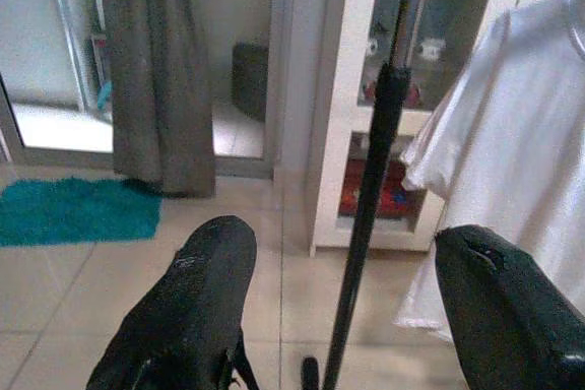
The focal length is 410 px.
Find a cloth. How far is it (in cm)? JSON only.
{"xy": [163, 144], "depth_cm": 113.6}
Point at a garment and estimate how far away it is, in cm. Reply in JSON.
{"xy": [524, 148], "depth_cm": 47.7}
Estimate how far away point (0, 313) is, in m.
0.917
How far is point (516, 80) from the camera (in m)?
0.455
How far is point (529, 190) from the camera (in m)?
0.489
